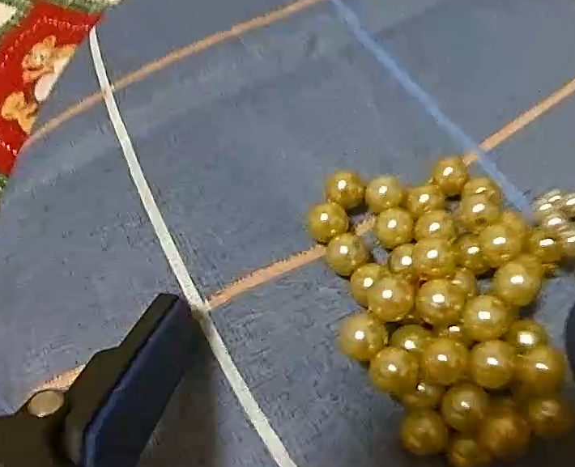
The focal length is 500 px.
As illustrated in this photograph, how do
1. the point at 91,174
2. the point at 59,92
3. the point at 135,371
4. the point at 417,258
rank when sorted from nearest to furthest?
the point at 135,371 → the point at 417,258 → the point at 91,174 → the point at 59,92

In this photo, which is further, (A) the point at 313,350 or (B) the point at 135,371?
(A) the point at 313,350

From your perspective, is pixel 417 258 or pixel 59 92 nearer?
pixel 417 258

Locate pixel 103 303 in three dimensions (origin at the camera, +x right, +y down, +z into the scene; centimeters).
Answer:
(-5.1, 2.0, 13.0)

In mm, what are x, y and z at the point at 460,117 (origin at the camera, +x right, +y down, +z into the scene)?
(52, -35, 141)

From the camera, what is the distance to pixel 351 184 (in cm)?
13.1

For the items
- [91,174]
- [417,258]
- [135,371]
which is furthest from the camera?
[91,174]

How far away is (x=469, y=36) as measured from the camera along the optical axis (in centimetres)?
15.5

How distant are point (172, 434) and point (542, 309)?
0.311ft

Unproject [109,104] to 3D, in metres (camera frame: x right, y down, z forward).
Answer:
(-0.063, -0.042, 0.162)

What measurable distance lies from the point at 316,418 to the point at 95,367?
4.9 centimetres

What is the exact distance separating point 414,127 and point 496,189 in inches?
1.34

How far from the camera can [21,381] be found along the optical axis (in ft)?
0.415

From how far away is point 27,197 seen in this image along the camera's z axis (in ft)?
0.497

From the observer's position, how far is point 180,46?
0.172 meters

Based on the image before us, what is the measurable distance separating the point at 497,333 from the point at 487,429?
2.1 centimetres

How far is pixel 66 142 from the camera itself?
158 millimetres

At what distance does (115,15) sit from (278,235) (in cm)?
12.9

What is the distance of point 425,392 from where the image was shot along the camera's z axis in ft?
0.329

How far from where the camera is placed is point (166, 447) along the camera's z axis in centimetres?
10.9

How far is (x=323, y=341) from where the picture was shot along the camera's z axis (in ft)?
0.382

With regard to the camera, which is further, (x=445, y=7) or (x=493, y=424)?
(x=445, y=7)
